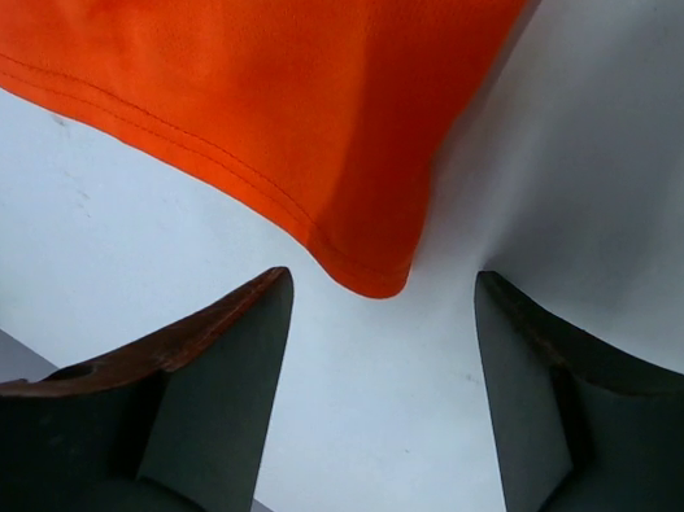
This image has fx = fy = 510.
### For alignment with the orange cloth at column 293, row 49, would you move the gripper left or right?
Left.

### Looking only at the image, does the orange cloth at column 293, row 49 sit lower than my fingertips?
No.

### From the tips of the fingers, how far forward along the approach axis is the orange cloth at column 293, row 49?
~1.2 in.

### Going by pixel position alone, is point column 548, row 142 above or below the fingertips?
Above.

